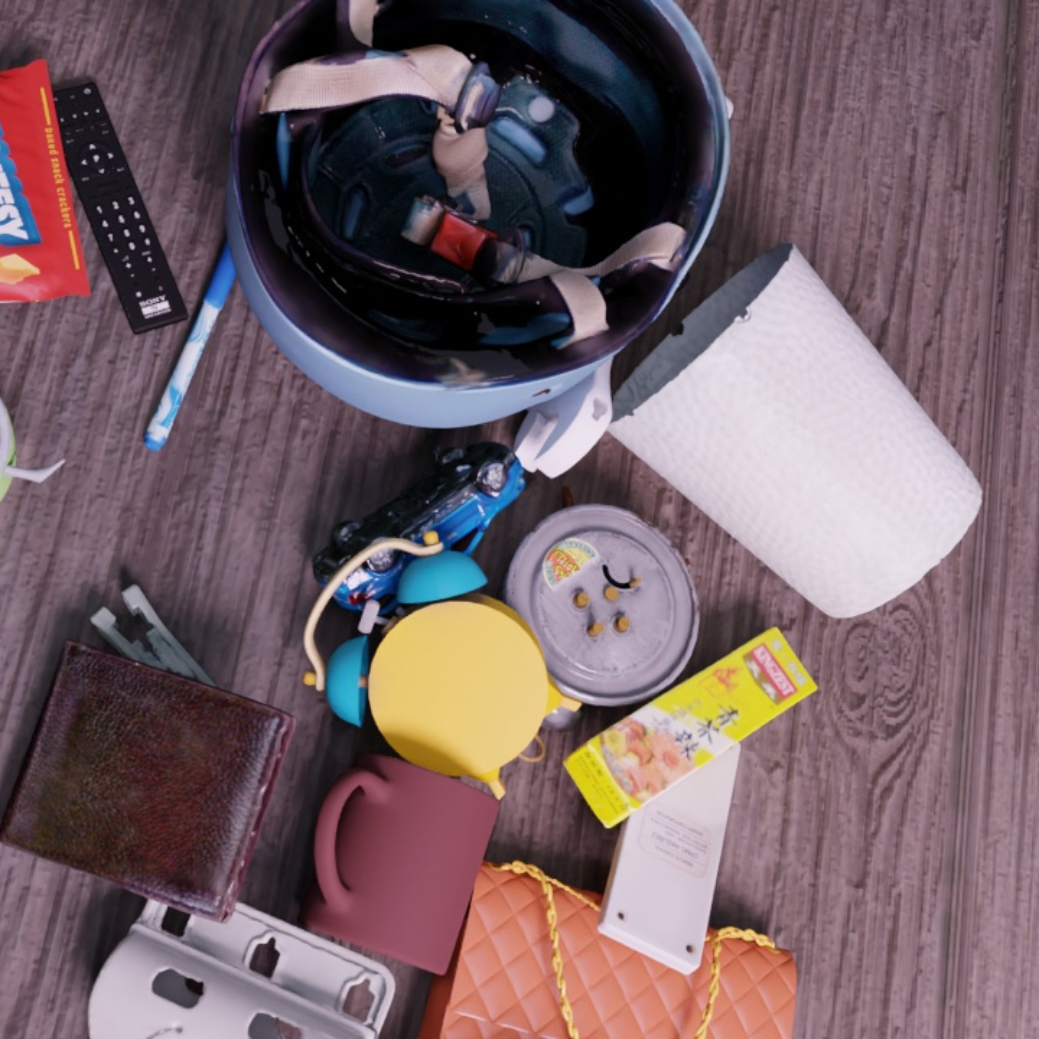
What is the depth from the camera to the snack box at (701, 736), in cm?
67.3
